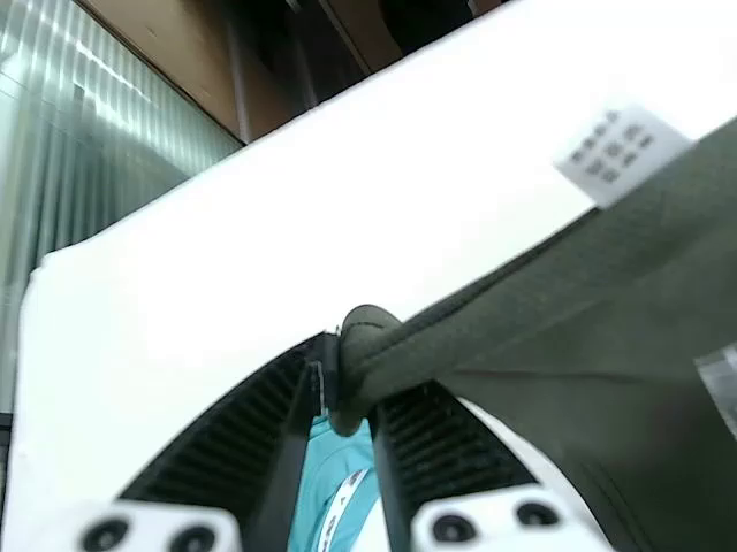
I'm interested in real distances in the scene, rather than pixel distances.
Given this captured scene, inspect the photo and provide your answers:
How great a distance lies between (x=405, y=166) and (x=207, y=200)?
22.0cm

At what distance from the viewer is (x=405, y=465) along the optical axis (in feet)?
0.296

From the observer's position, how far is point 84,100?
102.2cm

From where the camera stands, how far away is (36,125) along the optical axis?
2.913 ft

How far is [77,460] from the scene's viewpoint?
1.554 feet

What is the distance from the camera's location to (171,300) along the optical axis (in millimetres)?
504

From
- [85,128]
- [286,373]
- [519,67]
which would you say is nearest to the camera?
[286,373]

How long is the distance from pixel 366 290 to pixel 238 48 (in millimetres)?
1549

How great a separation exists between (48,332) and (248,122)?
1.121 metres

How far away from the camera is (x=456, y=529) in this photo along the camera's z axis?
0.242 feet

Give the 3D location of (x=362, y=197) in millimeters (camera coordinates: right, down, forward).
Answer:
(-5, -69, 453)

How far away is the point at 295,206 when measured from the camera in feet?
1.585

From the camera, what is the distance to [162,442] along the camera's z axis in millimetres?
439

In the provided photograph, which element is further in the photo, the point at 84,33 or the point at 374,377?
the point at 84,33

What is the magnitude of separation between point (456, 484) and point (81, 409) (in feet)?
1.685

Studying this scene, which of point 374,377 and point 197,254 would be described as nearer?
point 374,377

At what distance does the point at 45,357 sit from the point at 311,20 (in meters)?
1.773

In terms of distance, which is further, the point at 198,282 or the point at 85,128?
the point at 85,128

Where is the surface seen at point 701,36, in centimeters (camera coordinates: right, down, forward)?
(24.3, -17.4, 37.7)

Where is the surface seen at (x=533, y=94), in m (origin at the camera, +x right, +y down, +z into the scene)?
(0.134, -0.146, 0.420)

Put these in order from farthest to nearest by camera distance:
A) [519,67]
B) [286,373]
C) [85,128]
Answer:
[85,128], [519,67], [286,373]

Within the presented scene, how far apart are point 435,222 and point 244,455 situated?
335 millimetres

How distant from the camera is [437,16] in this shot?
120.8 centimetres
